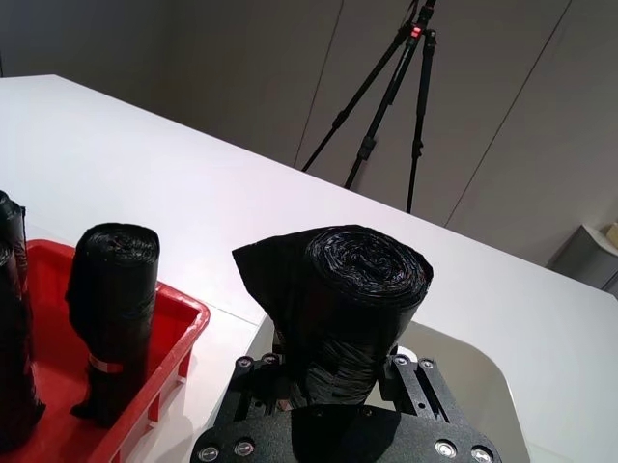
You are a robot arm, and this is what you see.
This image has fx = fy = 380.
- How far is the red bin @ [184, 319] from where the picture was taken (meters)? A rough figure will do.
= 0.3
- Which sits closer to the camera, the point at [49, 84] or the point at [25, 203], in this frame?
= point at [25, 203]
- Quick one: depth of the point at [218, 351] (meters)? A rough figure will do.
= 0.4
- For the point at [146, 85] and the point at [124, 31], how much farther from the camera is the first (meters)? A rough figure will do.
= 0.3
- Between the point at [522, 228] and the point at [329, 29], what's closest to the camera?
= point at [329, 29]
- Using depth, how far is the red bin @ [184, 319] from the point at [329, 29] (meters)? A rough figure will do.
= 2.2
